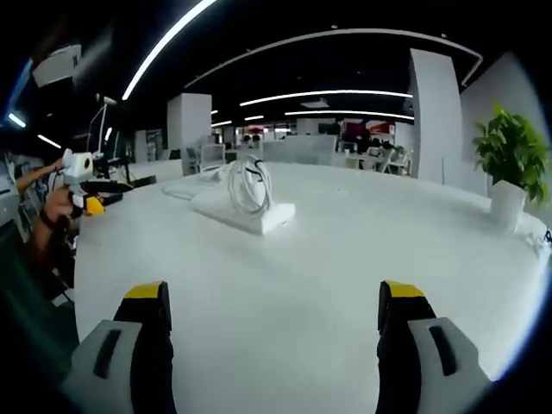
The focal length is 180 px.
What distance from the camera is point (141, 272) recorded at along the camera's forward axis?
0.526ft

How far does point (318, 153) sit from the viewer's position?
49.37 inches

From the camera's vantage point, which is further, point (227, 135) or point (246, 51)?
point (227, 135)

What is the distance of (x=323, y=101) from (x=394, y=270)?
495.8 cm

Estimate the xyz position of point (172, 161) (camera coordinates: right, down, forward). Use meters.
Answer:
(-1.341, -0.572, 2.020)

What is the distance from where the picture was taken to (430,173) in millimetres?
1769

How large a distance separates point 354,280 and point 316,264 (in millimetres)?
48

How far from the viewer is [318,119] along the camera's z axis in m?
4.33

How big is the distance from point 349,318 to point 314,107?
500.9 centimetres

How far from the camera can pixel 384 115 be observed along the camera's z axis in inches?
135.13

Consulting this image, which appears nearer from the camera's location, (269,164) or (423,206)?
(423,206)

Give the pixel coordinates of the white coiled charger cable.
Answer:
[249,185]

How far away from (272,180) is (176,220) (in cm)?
40.1

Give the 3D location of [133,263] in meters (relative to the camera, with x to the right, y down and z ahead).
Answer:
(-0.186, 0.075, 0.174)

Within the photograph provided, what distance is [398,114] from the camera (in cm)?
312.9

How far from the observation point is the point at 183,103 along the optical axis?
3559mm

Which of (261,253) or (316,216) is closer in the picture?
(261,253)

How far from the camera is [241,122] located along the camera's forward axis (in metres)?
4.79
